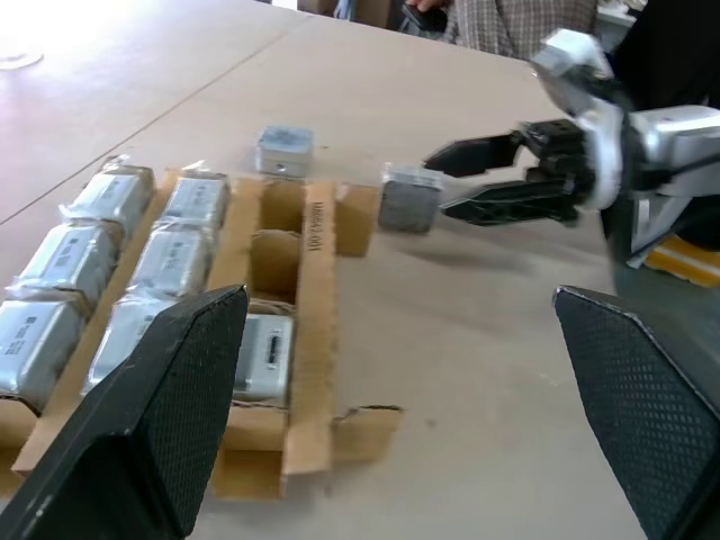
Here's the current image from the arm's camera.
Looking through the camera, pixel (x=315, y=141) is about 0.38 m away.
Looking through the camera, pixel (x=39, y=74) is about 0.40 m away.
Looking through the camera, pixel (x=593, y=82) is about 0.26 m away.
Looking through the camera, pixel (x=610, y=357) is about 0.08 m away.
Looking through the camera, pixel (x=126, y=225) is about 0.22 m away.
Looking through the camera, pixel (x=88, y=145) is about 0.33 m away.
